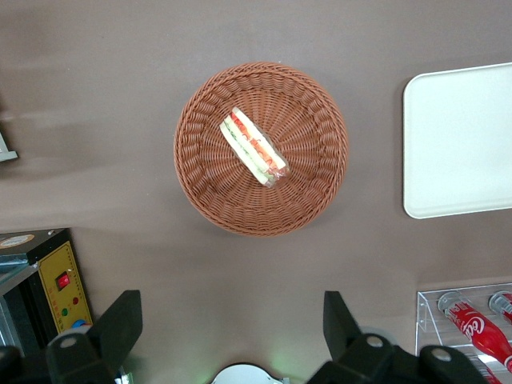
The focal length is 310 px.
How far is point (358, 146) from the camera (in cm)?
57.1
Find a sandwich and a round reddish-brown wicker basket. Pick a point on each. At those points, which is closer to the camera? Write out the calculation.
Sandwich: pixel (254, 147), depth ≈ 47.4 cm
Round reddish-brown wicker basket: pixel (207, 178), depth ≈ 57.4 cm
Compare the depths: 47.4 < 57.4
Answer: sandwich
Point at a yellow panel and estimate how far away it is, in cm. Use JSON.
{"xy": [58, 282], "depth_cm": 56.4}
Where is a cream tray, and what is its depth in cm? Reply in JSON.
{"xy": [464, 144], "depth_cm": 56.9}
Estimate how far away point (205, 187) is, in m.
0.567
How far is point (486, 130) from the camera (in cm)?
56.2
